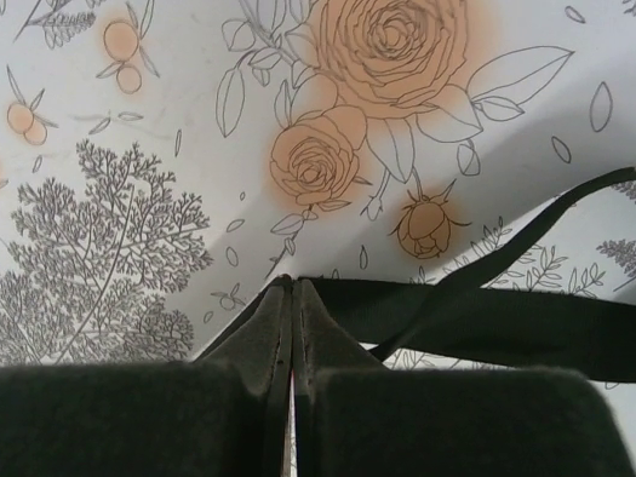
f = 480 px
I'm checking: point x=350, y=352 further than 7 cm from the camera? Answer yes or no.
yes
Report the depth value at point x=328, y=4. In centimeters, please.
12.3 cm
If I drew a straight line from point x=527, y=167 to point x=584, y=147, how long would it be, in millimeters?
15 mm
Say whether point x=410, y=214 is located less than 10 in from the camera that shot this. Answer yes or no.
yes
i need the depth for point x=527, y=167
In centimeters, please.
13.4 cm
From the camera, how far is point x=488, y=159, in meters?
0.135 m
